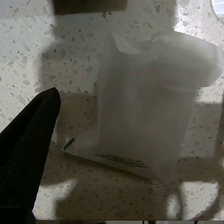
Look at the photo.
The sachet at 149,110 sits 4.7 inches from the camera.
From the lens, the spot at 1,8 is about 5.2 inches away.
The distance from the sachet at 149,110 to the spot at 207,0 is 2.5 inches.
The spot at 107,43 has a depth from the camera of 4.9 inches.
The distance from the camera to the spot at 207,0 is 4.7 inches.
